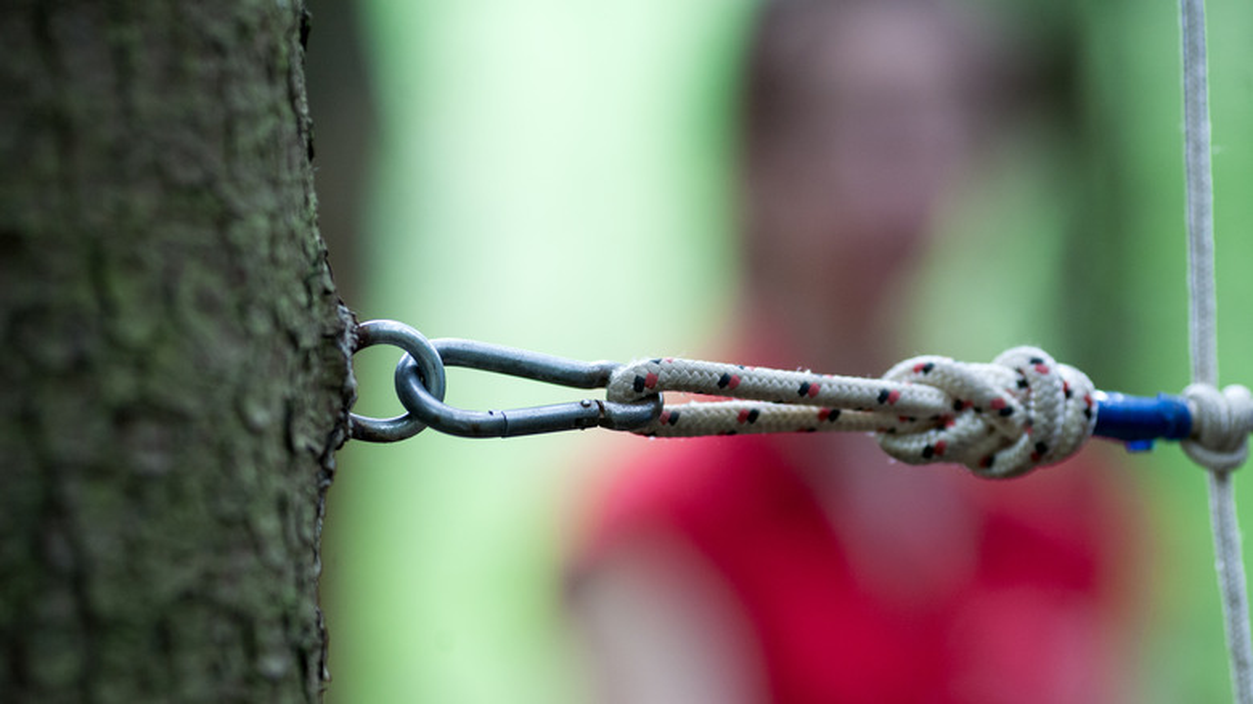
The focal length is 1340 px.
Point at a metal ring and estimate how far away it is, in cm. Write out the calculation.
Pixel: (424, 365)
Edges: (387, 441), (405, 325)
Size in pixels = √((405 − 387)² + (441 − 325)²) = 117 px
Actual size ≈ 3.1 cm
Depth = focal length × actual size / size in pixels = 1340 × 3.1 / 117 = 35.5 cm
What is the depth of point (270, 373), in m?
0.299
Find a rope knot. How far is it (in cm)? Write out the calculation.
Pixel: (998, 413)
Edges: (877, 436), (1093, 407)
Size in pixels = √((1093 − 877)² + (436 − 407)²) = 218 px
Actual size ≈ 7.3 cm
Depth = focal length × actual size / size in pixels = 1340 × 7.3 / 218 = 44.9 cm
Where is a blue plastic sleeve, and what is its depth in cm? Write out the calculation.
Pixel: (1142, 418)
Edges: (1097, 415), (1191, 420)
Size in pixels = √((1191 − 1097)² + (420 − 415)²) = 94 px
Actual size ≈ 3.4 cm
Depth = focal length × actual size / size in pixels = 1340 × 3.4 / 94 = 48.5 cm
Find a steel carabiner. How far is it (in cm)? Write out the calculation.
Pixel: (524, 370)
Edges: (395, 380), (659, 409)
Size in pixels = √((659 − 395)² + (409 − 380)²) = 266 px
Actual size ≈ 7.1 cm
Depth = focal length × actual size / size in pixels = 1340 × 7.1 / 266 = 35.8 cm
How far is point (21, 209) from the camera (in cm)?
27.4
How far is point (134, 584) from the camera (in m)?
0.280
